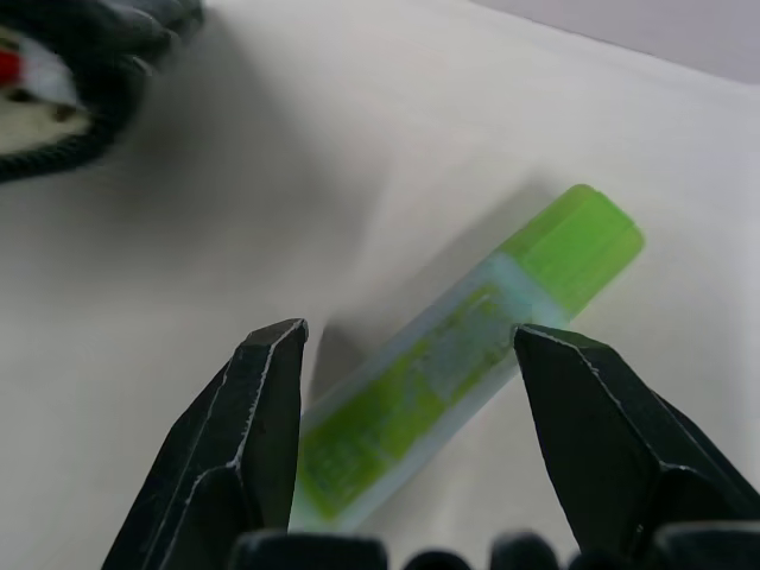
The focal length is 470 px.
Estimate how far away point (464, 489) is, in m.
0.109
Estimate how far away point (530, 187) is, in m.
0.153
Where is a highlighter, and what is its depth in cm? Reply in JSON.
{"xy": [475, 356], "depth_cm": 10.9}
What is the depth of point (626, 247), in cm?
13.1
